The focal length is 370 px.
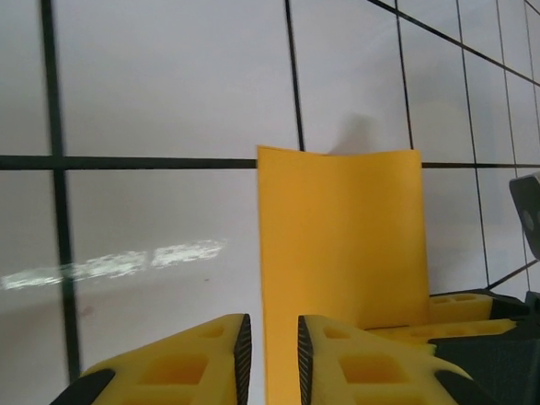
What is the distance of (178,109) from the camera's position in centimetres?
12.9

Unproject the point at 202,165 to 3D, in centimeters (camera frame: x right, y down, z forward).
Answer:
(-2.5, -1.4, 13.4)

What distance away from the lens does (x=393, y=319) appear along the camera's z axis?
0.177 m

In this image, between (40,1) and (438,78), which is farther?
(438,78)

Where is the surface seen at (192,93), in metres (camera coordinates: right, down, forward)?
(-0.028, -0.040, 0.133)

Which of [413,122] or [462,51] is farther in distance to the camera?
[462,51]

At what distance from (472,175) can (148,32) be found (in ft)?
0.871

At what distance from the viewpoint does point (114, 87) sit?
115 mm

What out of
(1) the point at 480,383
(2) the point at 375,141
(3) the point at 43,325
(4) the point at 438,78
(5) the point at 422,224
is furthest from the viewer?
(4) the point at 438,78

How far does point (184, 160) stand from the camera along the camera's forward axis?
0.129 meters

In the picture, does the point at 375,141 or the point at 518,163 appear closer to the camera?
the point at 375,141

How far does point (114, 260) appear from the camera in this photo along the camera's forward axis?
112mm

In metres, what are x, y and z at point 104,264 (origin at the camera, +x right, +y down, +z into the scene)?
(-0.050, 0.019, 0.110)

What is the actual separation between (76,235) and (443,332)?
0.458ft

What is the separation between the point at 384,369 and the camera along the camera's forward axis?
70 mm

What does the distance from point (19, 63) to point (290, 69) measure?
0.106 metres

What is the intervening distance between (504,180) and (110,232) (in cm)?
35.2

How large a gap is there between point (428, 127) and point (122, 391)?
245 millimetres

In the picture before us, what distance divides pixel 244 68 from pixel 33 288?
4.26 inches

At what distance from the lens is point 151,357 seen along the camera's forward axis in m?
0.069

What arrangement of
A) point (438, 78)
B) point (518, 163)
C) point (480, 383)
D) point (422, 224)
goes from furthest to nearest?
point (518, 163)
point (438, 78)
point (422, 224)
point (480, 383)

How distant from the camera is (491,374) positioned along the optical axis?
130mm

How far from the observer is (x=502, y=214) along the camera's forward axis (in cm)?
32.7
